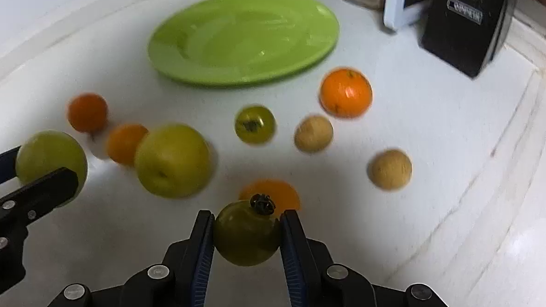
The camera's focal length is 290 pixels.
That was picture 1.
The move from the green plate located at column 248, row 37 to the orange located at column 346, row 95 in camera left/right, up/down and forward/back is 72 millimeters right, 87 millimeters down and 115 millimeters back.
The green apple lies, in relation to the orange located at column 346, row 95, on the left side of it in the image.
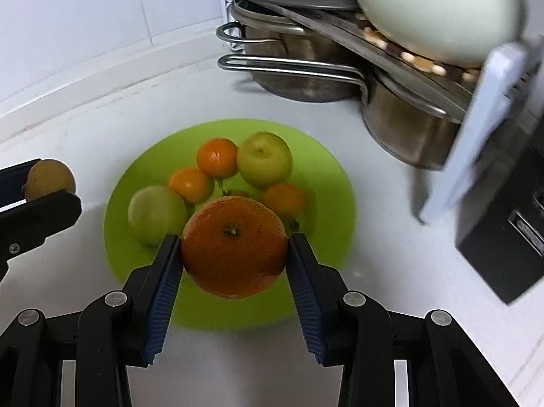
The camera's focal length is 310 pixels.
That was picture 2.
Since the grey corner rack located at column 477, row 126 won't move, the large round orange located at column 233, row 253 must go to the right in the image to meet it.
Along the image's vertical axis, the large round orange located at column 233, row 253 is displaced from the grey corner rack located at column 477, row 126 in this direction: down.
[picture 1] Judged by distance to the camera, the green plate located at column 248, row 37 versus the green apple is farther.
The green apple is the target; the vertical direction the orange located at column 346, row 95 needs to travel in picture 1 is down.
